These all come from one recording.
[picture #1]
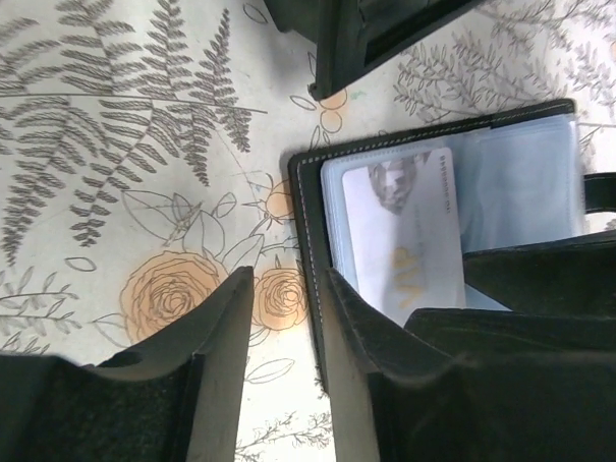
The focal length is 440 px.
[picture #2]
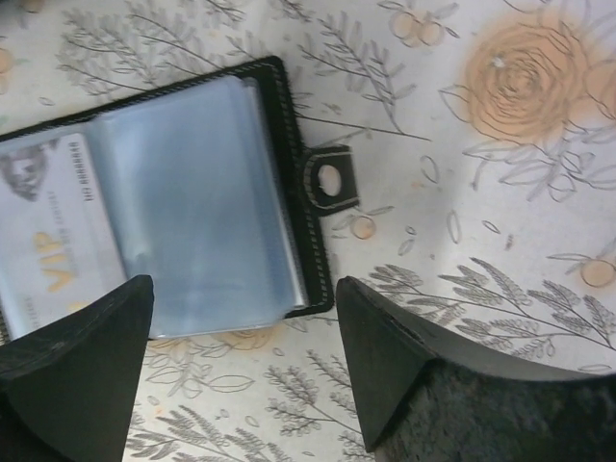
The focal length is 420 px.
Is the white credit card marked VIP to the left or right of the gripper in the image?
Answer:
left
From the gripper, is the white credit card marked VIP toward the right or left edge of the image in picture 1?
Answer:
right
